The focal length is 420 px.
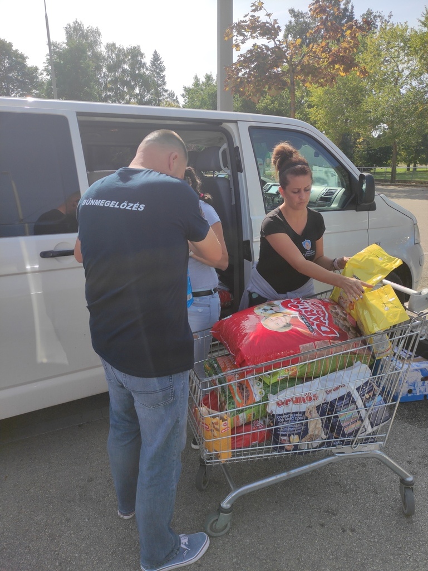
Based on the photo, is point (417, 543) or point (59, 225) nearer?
point (417, 543)

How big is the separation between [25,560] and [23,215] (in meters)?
1.73

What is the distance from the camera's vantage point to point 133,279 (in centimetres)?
150

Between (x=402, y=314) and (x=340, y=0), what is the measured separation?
10.2 metres

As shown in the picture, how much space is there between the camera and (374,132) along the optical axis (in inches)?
897

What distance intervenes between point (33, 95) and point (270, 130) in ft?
174

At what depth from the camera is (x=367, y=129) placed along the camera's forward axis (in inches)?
858

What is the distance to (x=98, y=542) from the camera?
6.63 ft

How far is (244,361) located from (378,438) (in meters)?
0.88

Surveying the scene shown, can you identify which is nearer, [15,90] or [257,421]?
[257,421]

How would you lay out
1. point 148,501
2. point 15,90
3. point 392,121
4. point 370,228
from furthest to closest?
1. point 15,90
2. point 392,121
3. point 370,228
4. point 148,501

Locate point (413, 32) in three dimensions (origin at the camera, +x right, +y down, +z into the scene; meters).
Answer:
(9.23, -11.70, 19.28)

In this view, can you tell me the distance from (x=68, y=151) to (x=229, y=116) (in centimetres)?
122

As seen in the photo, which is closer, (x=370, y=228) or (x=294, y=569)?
(x=294, y=569)

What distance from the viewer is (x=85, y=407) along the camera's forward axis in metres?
3.21

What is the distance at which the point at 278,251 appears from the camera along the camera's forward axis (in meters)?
2.46

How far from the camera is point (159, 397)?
1641 millimetres

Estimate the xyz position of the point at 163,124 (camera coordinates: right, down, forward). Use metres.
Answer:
(-0.35, -1.14, 2.95)

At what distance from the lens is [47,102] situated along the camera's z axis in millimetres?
2389

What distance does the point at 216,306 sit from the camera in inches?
99.2

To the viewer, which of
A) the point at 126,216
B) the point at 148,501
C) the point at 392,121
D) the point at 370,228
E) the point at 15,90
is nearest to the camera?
the point at 126,216

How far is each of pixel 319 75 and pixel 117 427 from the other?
1109 centimetres

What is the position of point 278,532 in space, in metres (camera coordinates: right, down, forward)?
(0.32, 1.22, 2.05)
